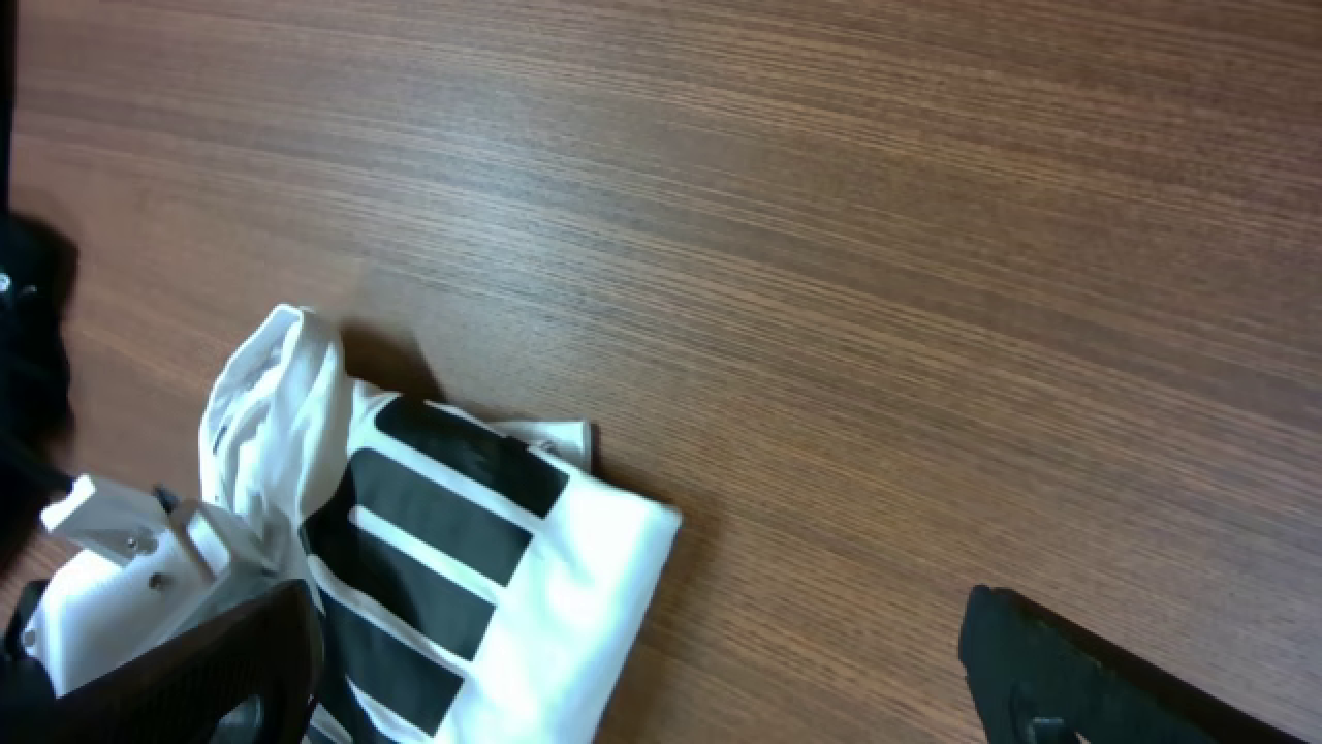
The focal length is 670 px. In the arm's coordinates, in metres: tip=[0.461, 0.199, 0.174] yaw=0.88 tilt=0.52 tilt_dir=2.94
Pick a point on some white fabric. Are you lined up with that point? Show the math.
White fabric: at (286, 420)
Going straight down, the gripper lands at: (775, 468)
Error right in the image ≈ -0.204 m
Error up in the image ≈ 0.019 m
Image right, in the arm's axes = (cos(yaw), sin(yaw)) = (cos(0.88), sin(0.88)) = (0.637, 0.771)
Image up, in the arm's axes = (-sin(yaw), cos(yaw)) = (-0.771, 0.637)
Move = error right × image right + error up × image up = -0.204 × (0.637, 0.771) + 0.019 × (-0.771, 0.637) = (-0.145, -0.145) m
Goal = tip + move = (0.461, 0.199) + (-0.145, -0.145) = (0.316, 0.054) m
Length of the move = √((-0.145)² + (-0.145)²) = 0.205 m
Lined up (within 0.02 m)? 0.205 ≥ 0.02, so no
